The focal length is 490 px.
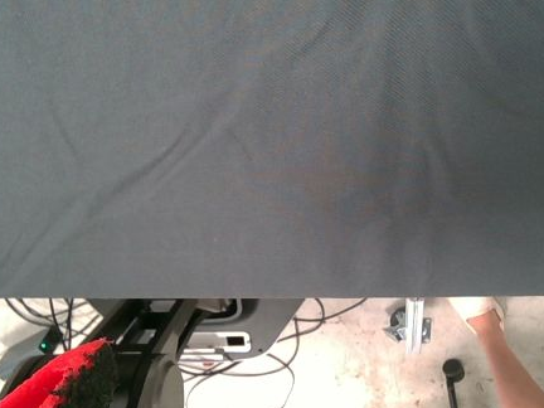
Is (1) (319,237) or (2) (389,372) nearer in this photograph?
(1) (319,237)

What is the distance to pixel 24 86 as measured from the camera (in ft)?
0.709

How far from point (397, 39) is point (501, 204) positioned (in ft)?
0.303

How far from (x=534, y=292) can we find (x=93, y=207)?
22.9cm

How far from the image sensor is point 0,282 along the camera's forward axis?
0.269 m

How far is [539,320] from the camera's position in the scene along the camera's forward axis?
124.1 centimetres

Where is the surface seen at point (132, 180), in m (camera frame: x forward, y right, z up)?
(0.233, -0.064, 0.010)

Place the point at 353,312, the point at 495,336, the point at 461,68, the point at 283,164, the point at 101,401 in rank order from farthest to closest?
the point at 353,312
the point at 495,336
the point at 283,164
the point at 461,68
the point at 101,401

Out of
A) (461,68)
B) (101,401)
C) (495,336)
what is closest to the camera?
(101,401)

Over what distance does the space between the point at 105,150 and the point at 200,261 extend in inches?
2.76

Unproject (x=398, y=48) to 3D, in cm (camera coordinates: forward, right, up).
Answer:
(19.4, 5.0, 6.2)

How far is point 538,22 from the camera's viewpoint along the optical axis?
18.4 cm

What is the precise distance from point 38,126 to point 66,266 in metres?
0.076

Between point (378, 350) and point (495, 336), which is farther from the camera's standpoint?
point (378, 350)

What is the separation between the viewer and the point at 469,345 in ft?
4.315

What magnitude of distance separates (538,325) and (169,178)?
1322mm

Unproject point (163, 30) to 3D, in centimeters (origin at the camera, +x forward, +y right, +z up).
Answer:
(20.0, -4.2, 6.8)

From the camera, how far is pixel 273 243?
0.243 meters

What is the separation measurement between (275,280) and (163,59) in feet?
0.388

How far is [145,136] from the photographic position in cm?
22.2

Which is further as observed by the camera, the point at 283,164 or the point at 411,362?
the point at 411,362

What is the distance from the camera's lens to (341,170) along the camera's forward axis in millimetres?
221

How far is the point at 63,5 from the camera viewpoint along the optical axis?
199mm
